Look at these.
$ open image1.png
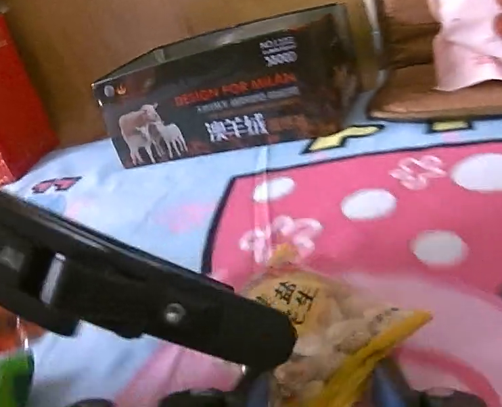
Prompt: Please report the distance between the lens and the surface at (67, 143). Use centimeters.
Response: 64.6 centimeters

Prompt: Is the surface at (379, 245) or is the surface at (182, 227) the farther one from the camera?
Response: the surface at (182, 227)

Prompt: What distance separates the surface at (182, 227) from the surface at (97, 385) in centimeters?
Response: 12.0 centimeters

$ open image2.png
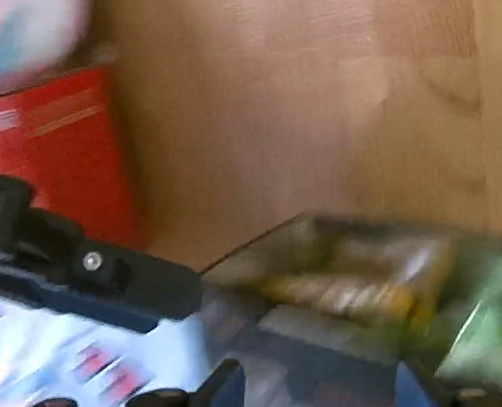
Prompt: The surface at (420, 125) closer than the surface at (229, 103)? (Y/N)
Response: Y

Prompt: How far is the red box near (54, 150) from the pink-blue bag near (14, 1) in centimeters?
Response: 12.7 centimeters

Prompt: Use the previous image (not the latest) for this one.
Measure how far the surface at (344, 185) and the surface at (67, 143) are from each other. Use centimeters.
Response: 47.8 centimeters

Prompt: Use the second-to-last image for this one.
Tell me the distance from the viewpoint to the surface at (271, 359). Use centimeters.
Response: 12.4 centimeters

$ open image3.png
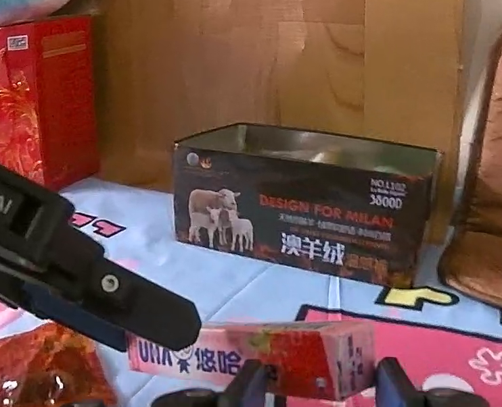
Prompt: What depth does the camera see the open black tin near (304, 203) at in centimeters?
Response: 36.0 centimeters

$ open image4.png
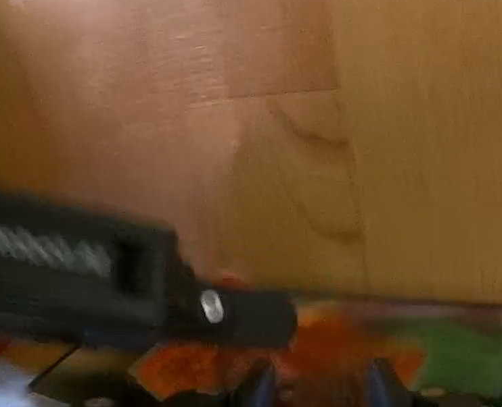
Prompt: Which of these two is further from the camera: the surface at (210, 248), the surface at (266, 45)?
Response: the surface at (210, 248)

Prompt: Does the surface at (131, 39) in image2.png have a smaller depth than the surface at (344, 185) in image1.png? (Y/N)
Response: N

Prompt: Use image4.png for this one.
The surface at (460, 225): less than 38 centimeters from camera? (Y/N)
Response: Y

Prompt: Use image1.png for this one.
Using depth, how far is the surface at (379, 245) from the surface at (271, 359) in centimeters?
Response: 11.5 centimeters

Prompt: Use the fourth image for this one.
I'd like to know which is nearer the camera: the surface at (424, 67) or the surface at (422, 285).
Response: the surface at (424, 67)

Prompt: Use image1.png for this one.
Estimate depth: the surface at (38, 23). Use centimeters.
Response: 55.9 centimeters

